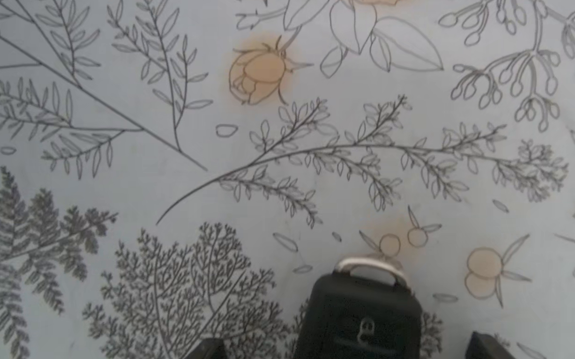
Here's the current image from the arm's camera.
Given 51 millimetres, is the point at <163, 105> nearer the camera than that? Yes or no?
No

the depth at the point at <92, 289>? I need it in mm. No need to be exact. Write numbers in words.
One hundred ten millimetres

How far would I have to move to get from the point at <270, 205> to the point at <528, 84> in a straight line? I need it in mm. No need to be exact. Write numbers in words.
Eighty-nine millimetres

